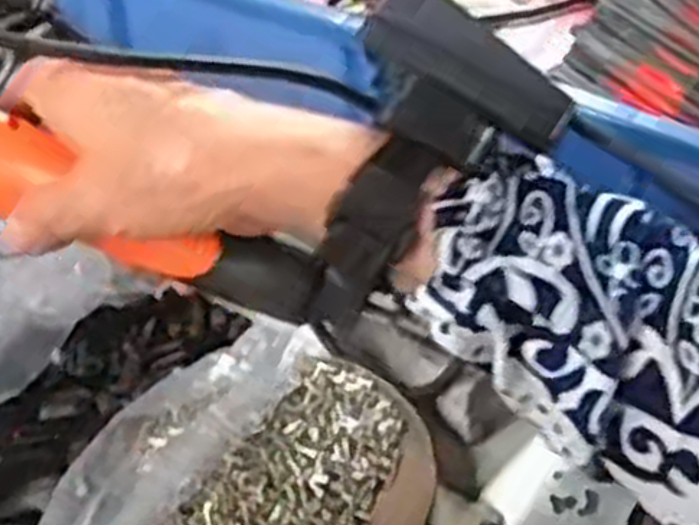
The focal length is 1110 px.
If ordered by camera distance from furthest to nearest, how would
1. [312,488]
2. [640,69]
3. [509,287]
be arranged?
[640,69], [312,488], [509,287]

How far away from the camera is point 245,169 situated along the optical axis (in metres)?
0.340

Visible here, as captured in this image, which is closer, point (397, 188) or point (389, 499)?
point (397, 188)

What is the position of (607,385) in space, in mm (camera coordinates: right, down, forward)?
(78, 37, 332)

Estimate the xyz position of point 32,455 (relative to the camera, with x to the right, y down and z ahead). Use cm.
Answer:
(-11.5, 7.0, 42.0)

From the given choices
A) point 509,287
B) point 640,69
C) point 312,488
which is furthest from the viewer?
point 640,69

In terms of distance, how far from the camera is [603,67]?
1.703 ft

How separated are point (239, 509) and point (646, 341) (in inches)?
6.02

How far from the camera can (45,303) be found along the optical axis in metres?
0.436

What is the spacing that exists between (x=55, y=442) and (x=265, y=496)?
3.44 inches

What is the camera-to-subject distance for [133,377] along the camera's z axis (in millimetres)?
455

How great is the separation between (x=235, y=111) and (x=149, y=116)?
2.7cm

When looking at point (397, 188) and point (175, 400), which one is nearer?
point (397, 188)

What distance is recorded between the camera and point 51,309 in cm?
43.7

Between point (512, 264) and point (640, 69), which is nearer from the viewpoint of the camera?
point (512, 264)

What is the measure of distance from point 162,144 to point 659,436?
18.0cm

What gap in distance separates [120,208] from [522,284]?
0.129m

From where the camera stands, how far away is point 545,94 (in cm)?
33.2

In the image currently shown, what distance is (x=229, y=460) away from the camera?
401mm

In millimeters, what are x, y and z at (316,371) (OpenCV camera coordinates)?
(-13, 42, 436)

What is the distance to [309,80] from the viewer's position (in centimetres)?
38.0

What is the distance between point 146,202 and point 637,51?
0.916 ft

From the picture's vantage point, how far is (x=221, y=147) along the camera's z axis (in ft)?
1.126
